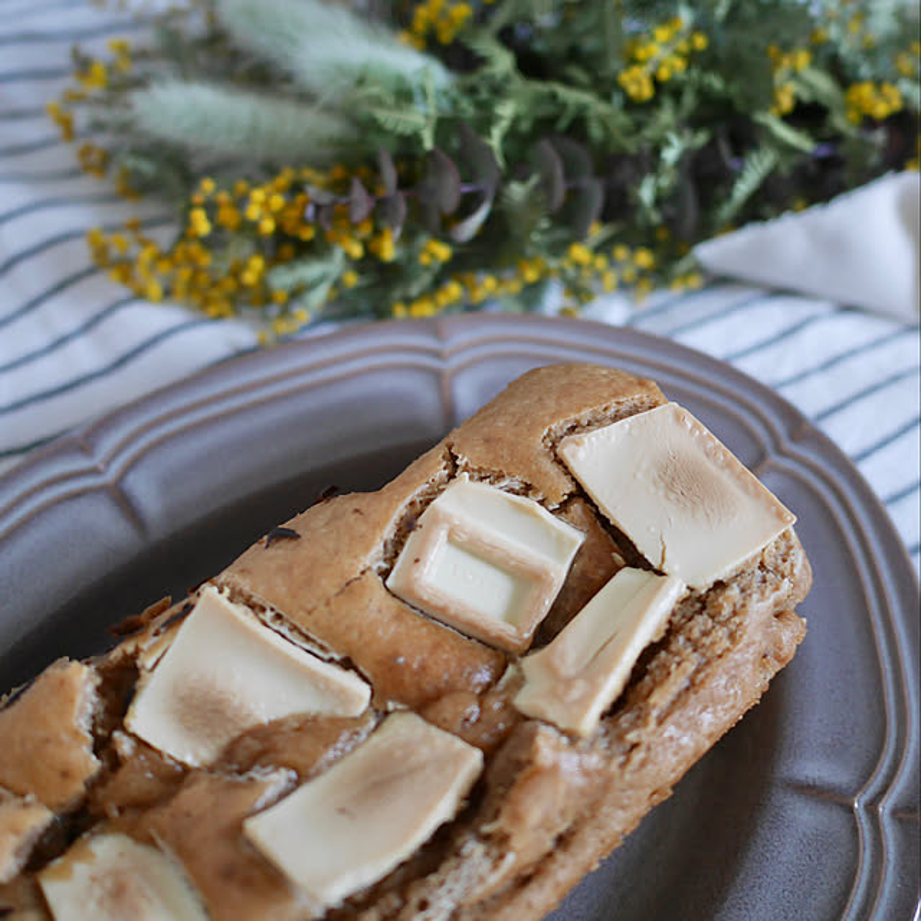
1. Guess how far the eucalyptus leaf @ x=550, y=174 is from the lens. Measure in m. Round it.
Looking through the camera, the eucalyptus leaf @ x=550, y=174 is about 0.23 m away.
2. How far does the white chocolate chunk @ x=232, y=684 lie from the point of view of this shot (m)? Round it.
In camera coordinates, the white chocolate chunk @ x=232, y=684 has a depth of 0.17 m.
3. farther from camera: point x=338, y=456 than point x=635, y=292?
no
